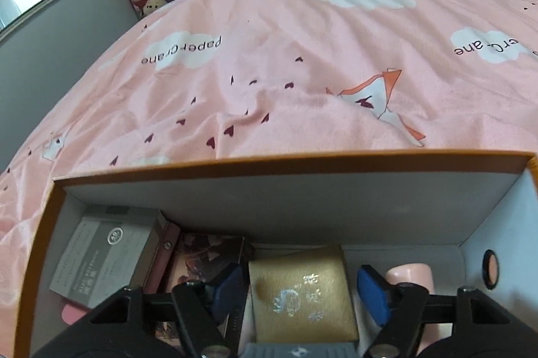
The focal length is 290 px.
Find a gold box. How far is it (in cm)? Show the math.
Location: (303, 294)
Endpoints: (253, 301), (349, 293)
Size in pixels = √((349 - 253)² + (301 - 293)²) = 96 px
Real size ≈ 5.6 cm
Depth = focal length × real size / size in pixels = 290 × 5.6 / 96 = 16.9 cm
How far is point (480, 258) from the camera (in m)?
0.151
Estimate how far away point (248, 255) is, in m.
0.194
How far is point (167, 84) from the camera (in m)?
0.405
